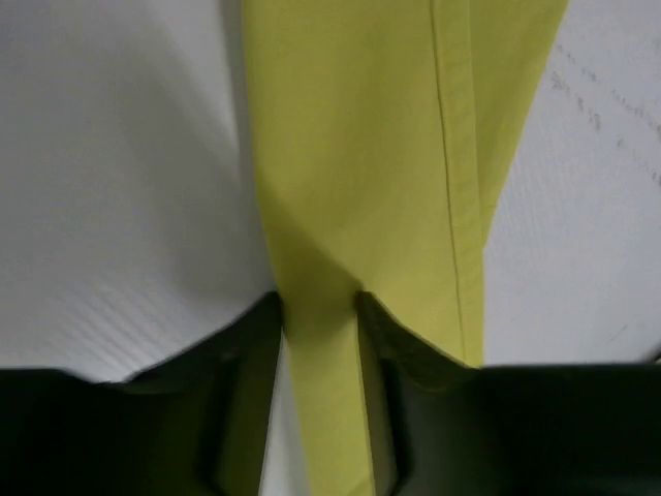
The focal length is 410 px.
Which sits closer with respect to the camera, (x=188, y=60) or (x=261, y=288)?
(x=188, y=60)

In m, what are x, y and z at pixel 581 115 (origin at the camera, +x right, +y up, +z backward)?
(0.102, 0.057, -0.164)

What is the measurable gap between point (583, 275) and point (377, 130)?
152 millimetres

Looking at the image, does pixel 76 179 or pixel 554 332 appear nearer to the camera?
pixel 76 179

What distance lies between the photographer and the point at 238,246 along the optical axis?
0.133 m

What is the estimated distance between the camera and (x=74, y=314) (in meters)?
0.123

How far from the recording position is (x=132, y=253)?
4.80 inches

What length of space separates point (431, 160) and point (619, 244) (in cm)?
14.0

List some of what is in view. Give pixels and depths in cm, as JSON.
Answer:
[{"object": "trousers", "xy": [351, 155], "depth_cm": 12.6}]

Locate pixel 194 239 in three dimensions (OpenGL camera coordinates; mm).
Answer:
(-44, 5, -127)

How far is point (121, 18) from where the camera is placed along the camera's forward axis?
0.321 feet

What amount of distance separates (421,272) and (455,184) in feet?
0.115

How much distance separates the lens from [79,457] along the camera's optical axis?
38 mm

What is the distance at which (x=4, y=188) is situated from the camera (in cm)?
10.3

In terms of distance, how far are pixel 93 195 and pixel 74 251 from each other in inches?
0.70

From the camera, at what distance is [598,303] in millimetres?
225

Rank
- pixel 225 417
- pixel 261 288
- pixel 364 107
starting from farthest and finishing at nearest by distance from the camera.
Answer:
pixel 261 288, pixel 364 107, pixel 225 417

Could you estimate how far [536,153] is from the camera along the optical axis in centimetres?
16.4
